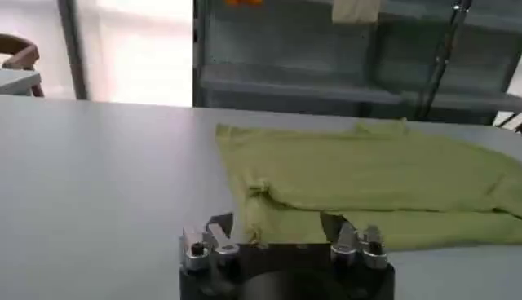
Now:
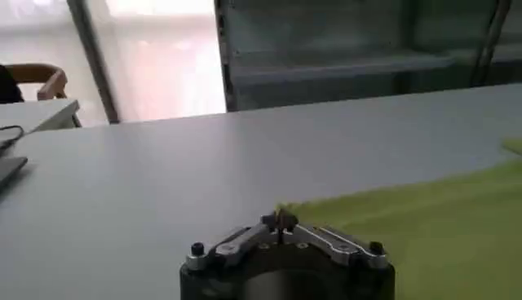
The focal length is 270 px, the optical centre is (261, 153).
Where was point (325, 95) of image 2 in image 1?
[292, 113]
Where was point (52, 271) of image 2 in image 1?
out of view
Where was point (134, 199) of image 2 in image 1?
[67, 158]
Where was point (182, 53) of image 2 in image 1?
[162, 51]
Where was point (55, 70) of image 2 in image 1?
[28, 45]
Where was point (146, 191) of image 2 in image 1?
[79, 154]
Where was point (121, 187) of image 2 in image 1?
[58, 148]
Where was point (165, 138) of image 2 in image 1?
[112, 118]
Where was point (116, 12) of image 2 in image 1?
[102, 1]
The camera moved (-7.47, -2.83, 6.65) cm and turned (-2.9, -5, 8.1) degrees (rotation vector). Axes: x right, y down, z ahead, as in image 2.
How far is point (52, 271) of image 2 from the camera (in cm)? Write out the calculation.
Match in image 1: out of view, so can't triangulate
Estimated depth ≈ 21.1 cm
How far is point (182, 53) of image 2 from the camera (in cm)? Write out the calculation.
Match in image 1: (162, 51)
Lens distortion: small
Corrected for the turn = (162, 51) rotated by (2.9, 5, -8.1) degrees = (172, 52)
Disparity in x = 172 - 182 = -10 px
Pixels from centre = 172 - 261 = -89 px
Depth = (focal length · move right - pixels from centre · move ahead) / disparity = (270 · (-7.47) - (-89) · 6.65) / (-10) = (-2016.9 - (-591.85)) / (-10) = -1425.05 / (-10) = 142.5 cm
